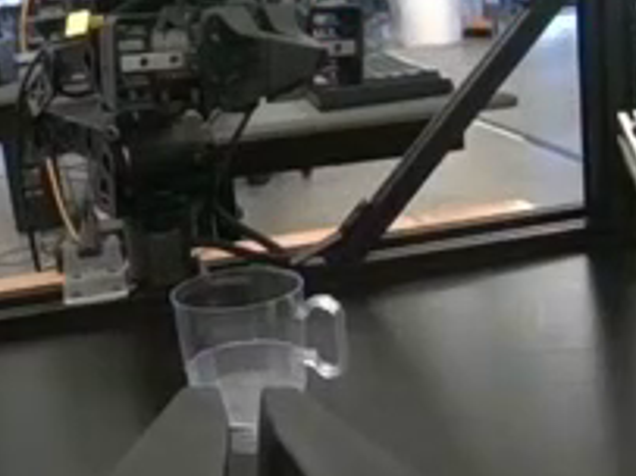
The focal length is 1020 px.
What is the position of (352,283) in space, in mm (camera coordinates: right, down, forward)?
(23, 36, 815)

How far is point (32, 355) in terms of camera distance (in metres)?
0.728

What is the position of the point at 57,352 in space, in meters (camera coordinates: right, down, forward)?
(-0.192, 0.084, 0.723)

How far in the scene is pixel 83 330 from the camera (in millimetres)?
764

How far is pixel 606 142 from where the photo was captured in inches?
33.34

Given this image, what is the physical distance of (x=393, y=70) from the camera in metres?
1.298

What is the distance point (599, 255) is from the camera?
2.711 ft

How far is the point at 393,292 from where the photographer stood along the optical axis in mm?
789

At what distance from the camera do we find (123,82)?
0.595 m

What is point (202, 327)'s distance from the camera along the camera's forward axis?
0.601 m

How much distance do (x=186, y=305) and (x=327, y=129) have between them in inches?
23.65

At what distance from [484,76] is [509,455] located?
14.87 inches

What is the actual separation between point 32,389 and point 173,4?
274 millimetres

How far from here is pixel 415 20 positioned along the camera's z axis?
4917mm

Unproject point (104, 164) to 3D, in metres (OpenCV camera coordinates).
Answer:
(-0.166, -0.057, 0.769)

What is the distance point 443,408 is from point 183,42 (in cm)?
26.3

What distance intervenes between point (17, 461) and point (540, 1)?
521 mm
